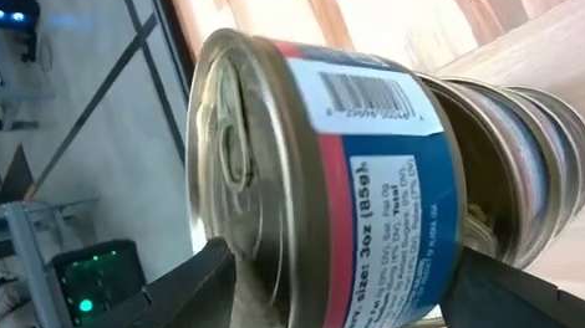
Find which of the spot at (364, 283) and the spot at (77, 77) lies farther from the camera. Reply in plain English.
I think the spot at (77, 77).
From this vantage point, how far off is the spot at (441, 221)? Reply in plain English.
The spot at (441, 221) sits about 0.09 m away.
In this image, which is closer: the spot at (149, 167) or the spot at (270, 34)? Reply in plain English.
It's the spot at (270, 34).
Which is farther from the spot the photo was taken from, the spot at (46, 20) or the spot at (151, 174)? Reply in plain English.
The more distant is the spot at (46, 20).
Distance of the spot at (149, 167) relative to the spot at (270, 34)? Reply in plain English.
approx 2.13 m
